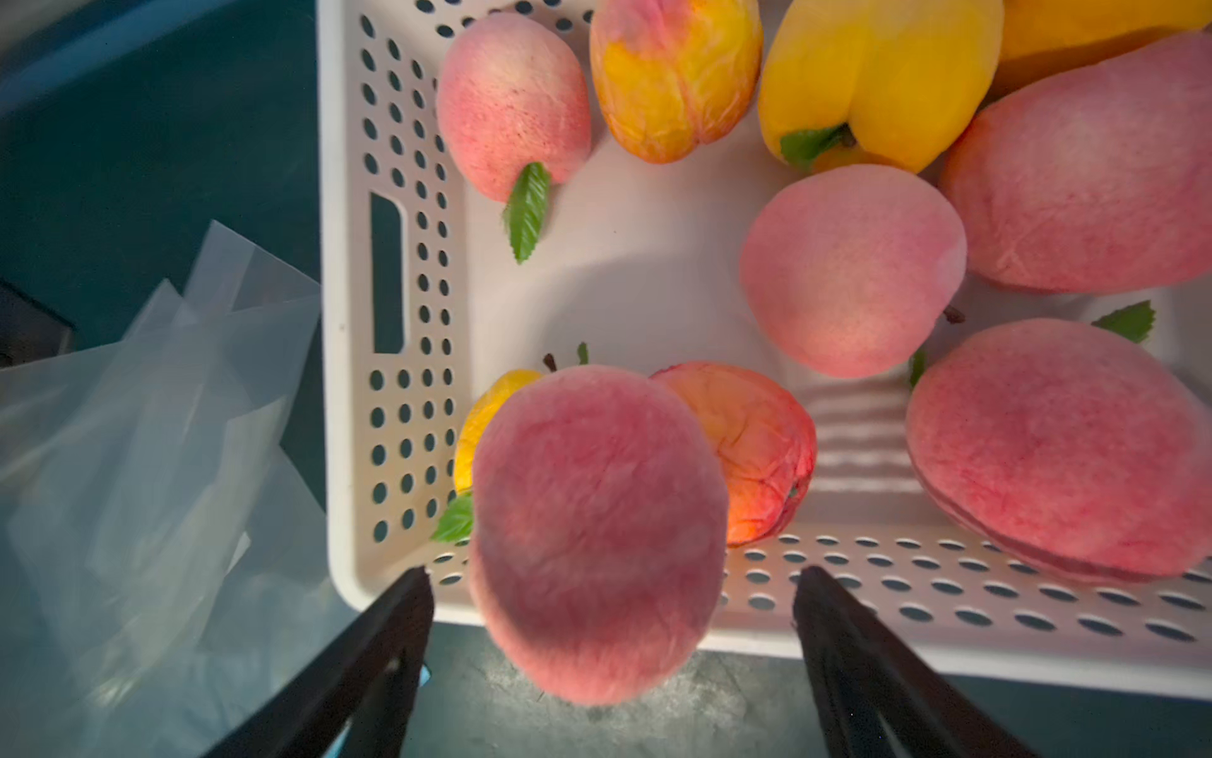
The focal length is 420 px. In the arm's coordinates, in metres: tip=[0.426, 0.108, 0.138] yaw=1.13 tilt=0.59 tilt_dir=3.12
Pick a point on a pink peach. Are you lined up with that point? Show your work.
Pink peach: at (759, 430)
Going straight down, the gripper lands at: (609, 598)
Error right in the picture ≈ 0.036 m
Error up in the picture ≈ 0.030 m
Picture right, in the arm's axes = (cos(yaw), sin(yaw)) = (cos(1.13), sin(1.13)) = (0.427, 0.904)
Picture up, in the arm's axes = (-sin(yaw), cos(yaw)) = (-0.904, 0.427)
Move = error right × picture right + error up × picture up = 0.036 × (0.427, 0.904) + 0.030 × (-0.904, 0.427) = (-0.012, 0.045) m
Target = tip + move = (0.426, 0.108) + (-0.012, 0.045) = (0.414, 0.153) m
Distance to move = √((-0.012)² + 0.045²) = 0.047 m
Lined up (within 0.02 m)? 0.047 ≥ 0.02, so no
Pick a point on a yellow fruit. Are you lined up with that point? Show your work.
Yellow fruit: at (877, 72)
Going straight down, the gripper lands at: (609, 598)
Error right in the picture ≈ 0.076 m
Error up in the picture ≈ 0.143 m
Picture right, in the arm's axes = (cos(yaw), sin(yaw)) = (cos(1.13), sin(1.13)) = (0.427, 0.904)
Picture up, in the arm's axes = (-sin(yaw), cos(yaw)) = (-0.904, 0.427)
Move = error right × picture right + error up × picture up = 0.076 × (0.427, 0.904) + 0.143 × (-0.904, 0.427) = (-0.097, 0.130) m
Target = tip + move = (0.426, 0.108) + (-0.097, 0.130) = (0.329, 0.238) m
Distance to move = √((-0.097)² + 0.130²) = 0.162 m
Lined up (within 0.02 m)? 0.162 ≥ 0.02, so no
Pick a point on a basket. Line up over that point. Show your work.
Basket: at (625, 282)
Going straight down, the gripper lands at: (609, 598)
Error right in the picture ≈ -0.024 m, after correcting for the viewing angle (in raw pixels, the point is right of the landing spot)
Error up in the picture ≈ 0.096 m
Picture right, in the arm's axes = (cos(yaw), sin(yaw)) = (cos(1.13), sin(1.13)) = (0.427, 0.904)
Picture up, in the arm's axes = (-sin(yaw), cos(yaw)) = (-0.904, 0.427)
Move = error right × picture right + error up × picture up = -0.024 × (0.427, 0.904) + 0.096 × (-0.904, 0.427) = (-0.097, 0.019) m
Target = tip + move = (0.426, 0.108) + (-0.097, 0.019) = (0.329, 0.127) m
Distance to move = √((-0.097)² + 0.019²) = 0.099 m
Lined up already (within 0.02 m)? 0.099 ≥ 0.02, so no
